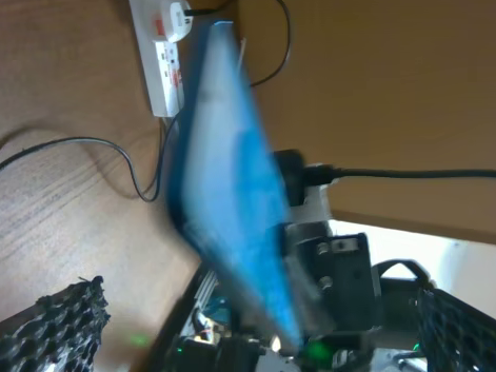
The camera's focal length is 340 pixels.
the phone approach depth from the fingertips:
1.0 cm
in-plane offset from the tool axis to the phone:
Left: 1.0 cm and up: 2.8 cm
